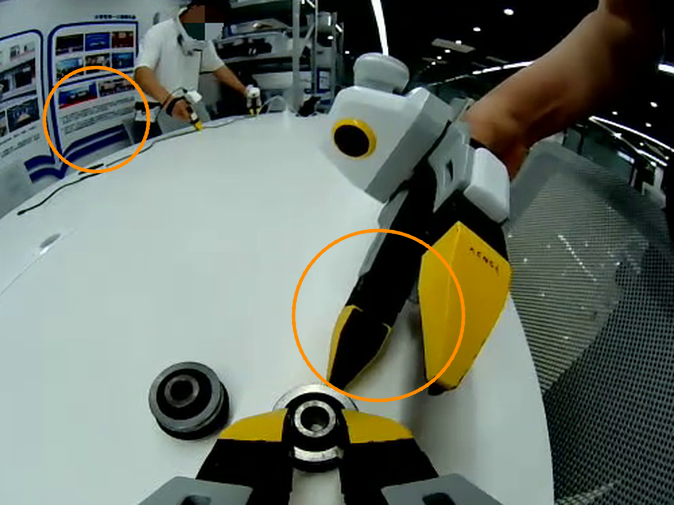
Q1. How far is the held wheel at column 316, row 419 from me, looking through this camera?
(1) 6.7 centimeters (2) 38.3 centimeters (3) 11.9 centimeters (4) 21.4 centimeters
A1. (3) 11.9 centimeters

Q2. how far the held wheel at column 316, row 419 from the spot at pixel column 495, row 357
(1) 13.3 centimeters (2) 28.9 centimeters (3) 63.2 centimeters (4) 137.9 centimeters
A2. (1) 13.3 centimeters

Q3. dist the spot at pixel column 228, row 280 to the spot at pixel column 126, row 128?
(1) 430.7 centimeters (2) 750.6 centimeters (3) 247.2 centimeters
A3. (3) 247.2 centimeters

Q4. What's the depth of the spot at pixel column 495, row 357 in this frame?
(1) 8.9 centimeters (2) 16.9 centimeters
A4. (2) 16.9 centimeters

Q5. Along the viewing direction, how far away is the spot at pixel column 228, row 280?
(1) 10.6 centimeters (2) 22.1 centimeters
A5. (2) 22.1 centimeters

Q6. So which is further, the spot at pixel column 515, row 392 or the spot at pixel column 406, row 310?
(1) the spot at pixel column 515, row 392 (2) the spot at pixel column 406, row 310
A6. (2) the spot at pixel column 406, row 310

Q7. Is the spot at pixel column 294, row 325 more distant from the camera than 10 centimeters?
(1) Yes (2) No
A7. (1) Yes

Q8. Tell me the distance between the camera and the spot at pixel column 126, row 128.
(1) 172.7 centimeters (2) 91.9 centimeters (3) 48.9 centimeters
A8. (1) 172.7 centimeters

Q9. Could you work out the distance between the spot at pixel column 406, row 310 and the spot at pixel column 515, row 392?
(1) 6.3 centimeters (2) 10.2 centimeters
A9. (2) 10.2 centimeters

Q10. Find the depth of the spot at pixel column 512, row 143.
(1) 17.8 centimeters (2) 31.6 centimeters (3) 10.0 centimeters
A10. (1) 17.8 centimeters

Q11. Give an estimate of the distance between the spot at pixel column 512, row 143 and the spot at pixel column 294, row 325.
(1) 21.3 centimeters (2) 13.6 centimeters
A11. (1) 21.3 centimeters

